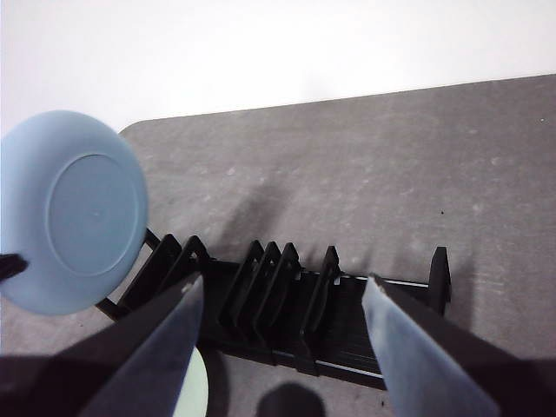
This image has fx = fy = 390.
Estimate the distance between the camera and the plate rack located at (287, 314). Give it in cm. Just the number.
45.9
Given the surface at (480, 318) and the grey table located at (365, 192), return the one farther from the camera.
grey table located at (365, 192)
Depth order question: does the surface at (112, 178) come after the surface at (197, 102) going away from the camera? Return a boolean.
false
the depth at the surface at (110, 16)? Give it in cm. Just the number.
81.1
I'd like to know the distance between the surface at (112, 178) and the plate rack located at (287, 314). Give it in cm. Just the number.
24.1
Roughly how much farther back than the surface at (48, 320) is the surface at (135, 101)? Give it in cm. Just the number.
36.9
